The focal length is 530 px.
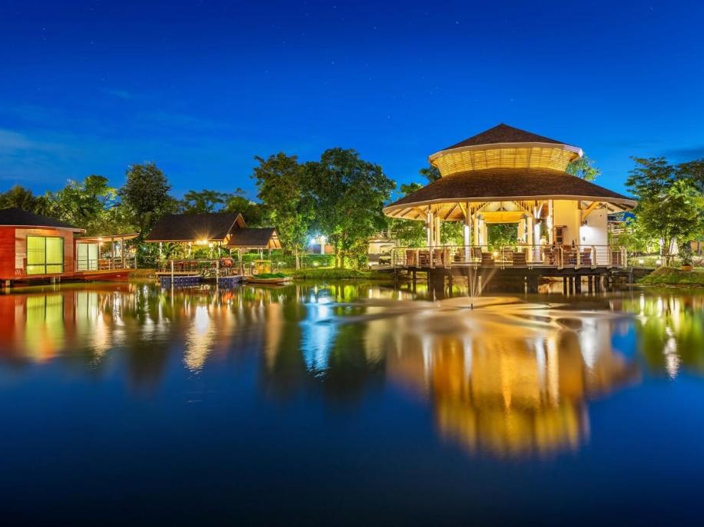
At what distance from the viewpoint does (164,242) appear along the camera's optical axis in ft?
150

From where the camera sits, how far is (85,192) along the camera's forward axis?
52903 mm

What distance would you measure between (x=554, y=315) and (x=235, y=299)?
12.8 meters

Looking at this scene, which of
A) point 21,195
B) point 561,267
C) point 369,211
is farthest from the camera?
point 21,195

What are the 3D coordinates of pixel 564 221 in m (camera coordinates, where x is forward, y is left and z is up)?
(28.31, -11.39, 2.28)

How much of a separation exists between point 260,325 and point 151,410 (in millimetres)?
7465

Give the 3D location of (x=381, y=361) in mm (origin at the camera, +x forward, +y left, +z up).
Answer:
(9332, -516, -1715)

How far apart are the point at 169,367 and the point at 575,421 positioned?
6415 mm

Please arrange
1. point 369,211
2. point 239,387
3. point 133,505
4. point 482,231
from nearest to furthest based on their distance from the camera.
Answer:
point 133,505, point 239,387, point 482,231, point 369,211

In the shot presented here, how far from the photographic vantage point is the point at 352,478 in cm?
464

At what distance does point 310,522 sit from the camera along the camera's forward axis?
3951mm

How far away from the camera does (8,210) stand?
34.7 metres

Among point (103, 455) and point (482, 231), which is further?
point (482, 231)

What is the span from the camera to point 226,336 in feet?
41.0

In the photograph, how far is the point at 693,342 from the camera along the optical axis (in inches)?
428

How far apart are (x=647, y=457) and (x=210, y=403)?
198 inches

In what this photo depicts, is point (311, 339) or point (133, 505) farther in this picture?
point (311, 339)

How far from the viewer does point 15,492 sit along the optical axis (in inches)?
179

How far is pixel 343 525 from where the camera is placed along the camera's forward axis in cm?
391

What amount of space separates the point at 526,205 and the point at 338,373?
22.1 metres

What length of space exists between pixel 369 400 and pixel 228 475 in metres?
2.56

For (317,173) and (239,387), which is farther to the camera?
(317,173)

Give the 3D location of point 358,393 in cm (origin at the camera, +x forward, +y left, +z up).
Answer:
(734, -10, -178)
